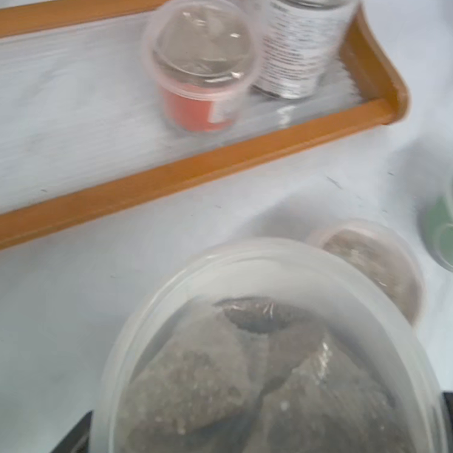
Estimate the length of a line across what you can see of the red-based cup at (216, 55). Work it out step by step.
True size ≈ 7.1 cm
Edges: (155, 81), (257, 39)
Size in pixels = √((257 - 155)² + (81 - 39)²) = 110 px
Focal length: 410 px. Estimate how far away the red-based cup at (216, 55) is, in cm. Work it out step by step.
Depth = focal length × true size / size in pixels = 410 × 7.1 / 110 = 26.5 cm
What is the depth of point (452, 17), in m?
0.439
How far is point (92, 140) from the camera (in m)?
0.304
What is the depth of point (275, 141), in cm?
31.2
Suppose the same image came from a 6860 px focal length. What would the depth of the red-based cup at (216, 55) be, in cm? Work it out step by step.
Depth = focal length × true size / size in pixels = 6860 × 7.1 / 110 = 442.8 cm
